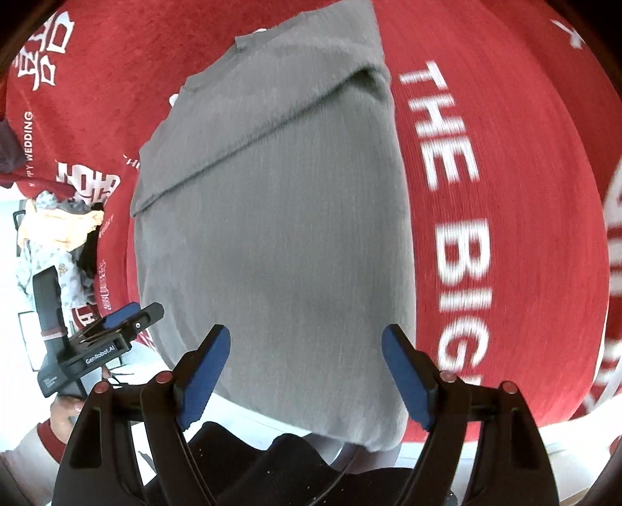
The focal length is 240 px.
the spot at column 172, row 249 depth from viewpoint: 26.1 cm.
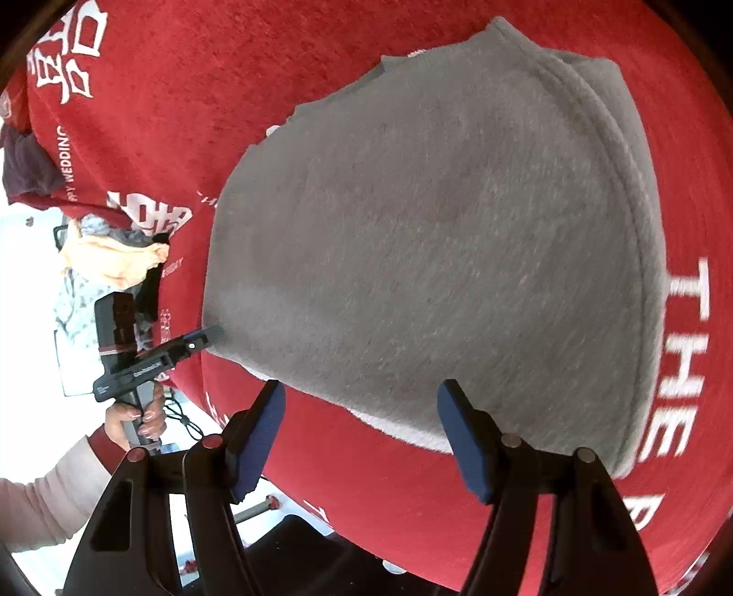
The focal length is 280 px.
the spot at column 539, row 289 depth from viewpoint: 11.7 cm.
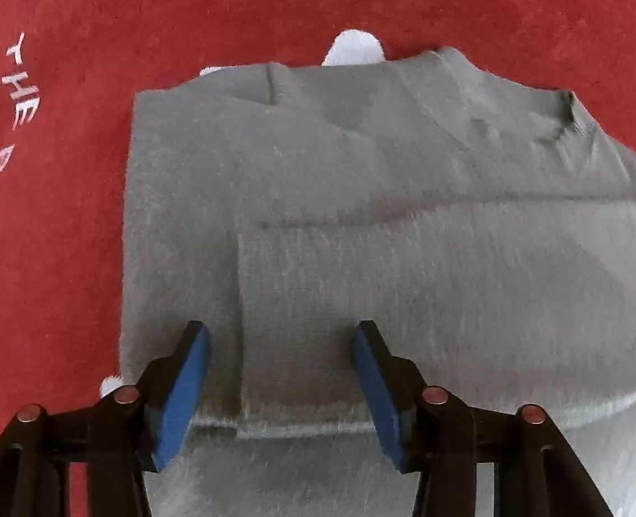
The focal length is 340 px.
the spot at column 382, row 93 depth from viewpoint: 17.6 cm.
